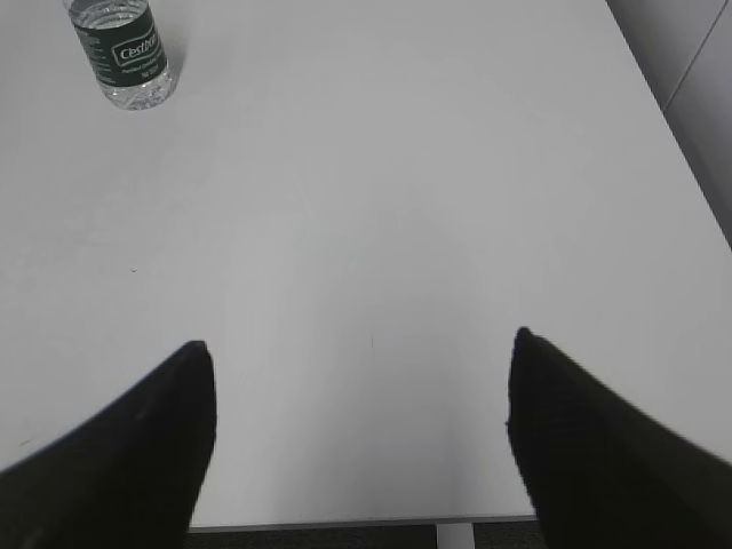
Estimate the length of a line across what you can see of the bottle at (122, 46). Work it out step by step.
True size ≈ 5.7 cm
Opposite edges: (90, 61), (156, 32)
Size in the image = sqrt((156 - 90)^2 + (61 - 32)^2) = 72 px
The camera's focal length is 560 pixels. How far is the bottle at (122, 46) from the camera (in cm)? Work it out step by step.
Distance from the camera = focal length * true size / size in the image = 560 * 5.7 / 72 = 44.3 cm
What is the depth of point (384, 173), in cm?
44.6
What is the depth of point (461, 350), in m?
0.361
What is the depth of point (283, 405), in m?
0.338
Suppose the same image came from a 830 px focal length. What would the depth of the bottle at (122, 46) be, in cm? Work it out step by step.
Distance from the camera = focal length * true size / size in the image = 830 * 5.7 / 72 = 65.7 cm
